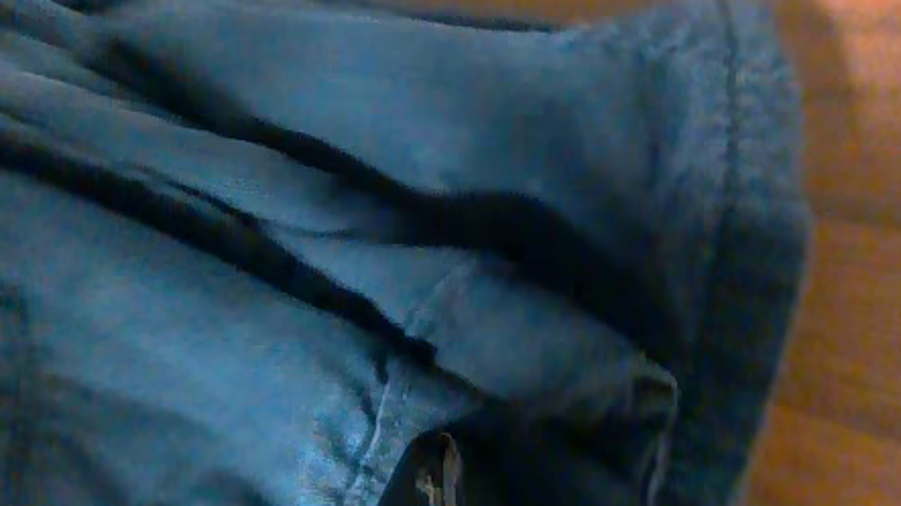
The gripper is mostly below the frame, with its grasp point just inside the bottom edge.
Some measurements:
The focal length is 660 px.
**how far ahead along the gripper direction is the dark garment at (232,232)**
4.4 centimeters

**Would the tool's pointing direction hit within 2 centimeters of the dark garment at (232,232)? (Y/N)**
N

